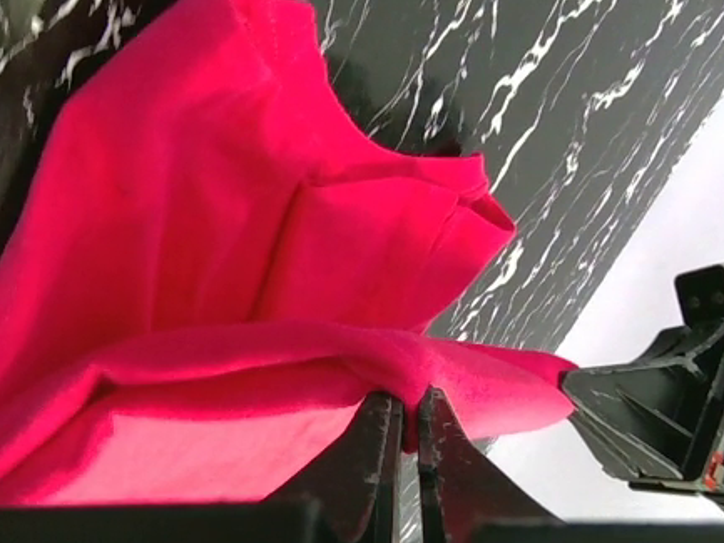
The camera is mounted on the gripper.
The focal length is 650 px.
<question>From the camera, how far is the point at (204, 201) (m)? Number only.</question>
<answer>0.220</answer>
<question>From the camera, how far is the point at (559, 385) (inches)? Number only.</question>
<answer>12.1</answer>
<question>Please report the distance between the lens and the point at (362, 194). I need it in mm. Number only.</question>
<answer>262</answer>
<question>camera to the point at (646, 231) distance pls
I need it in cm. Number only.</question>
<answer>67.7</answer>
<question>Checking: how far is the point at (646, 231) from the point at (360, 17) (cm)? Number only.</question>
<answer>54.2</answer>
